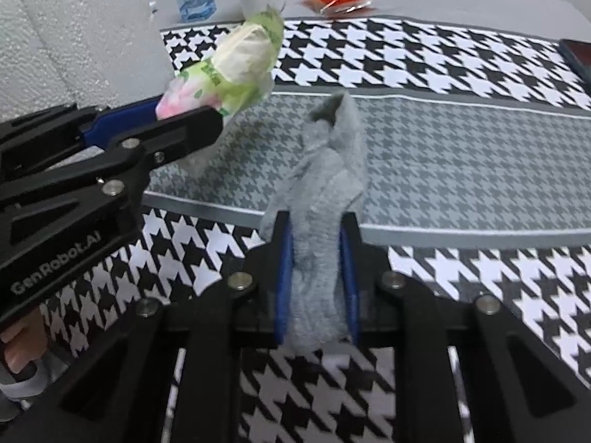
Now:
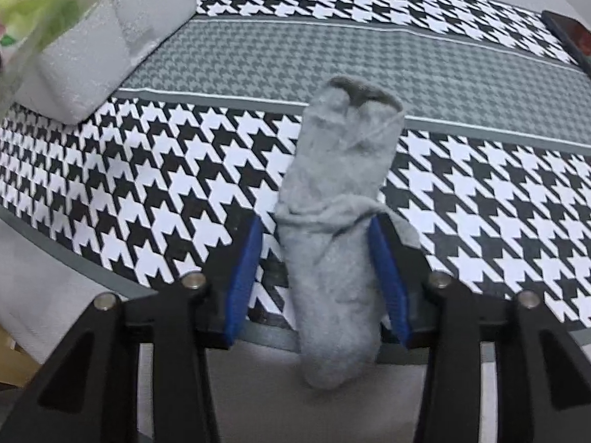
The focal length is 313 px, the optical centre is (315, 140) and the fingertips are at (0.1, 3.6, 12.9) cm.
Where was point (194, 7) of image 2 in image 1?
[170, 74]
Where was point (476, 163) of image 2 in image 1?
[465, 283]
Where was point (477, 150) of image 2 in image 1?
[468, 266]
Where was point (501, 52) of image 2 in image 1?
[512, 110]
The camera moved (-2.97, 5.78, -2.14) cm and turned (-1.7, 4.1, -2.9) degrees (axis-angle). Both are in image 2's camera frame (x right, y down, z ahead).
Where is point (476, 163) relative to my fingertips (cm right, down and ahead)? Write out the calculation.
Match in image 1: (465, 283)
Lens distortion: too large to triangulate
Estimated depth ≈ 16.0 cm
Right of the camera ≈ 9.1 cm
Down from the camera ≈ 1.3 cm
Offset = (right, down, depth) - fingertips = (9.1, 1.3, 16.0) - (0.1, 3.6, 12.9) = (9.0, -2.3, 3.1) cm
Is that point where the fingertips would close? no
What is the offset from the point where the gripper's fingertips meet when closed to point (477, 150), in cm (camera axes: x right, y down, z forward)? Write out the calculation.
Match in image 1: (468, 266)
Lens distortion: too large to triangulate
Estimated depth ≈ 16.6 cm
Right of the camera ≈ 9.5 cm
Down from the camera ≈ 0.6 cm
Offset = (right, down, depth) - fingertips = (9.5, 0.6, 16.6) - (0.1, 3.6, 12.9) = (9.4, -3.0, 3.7) cm
Is that point where the fingertips would close? no
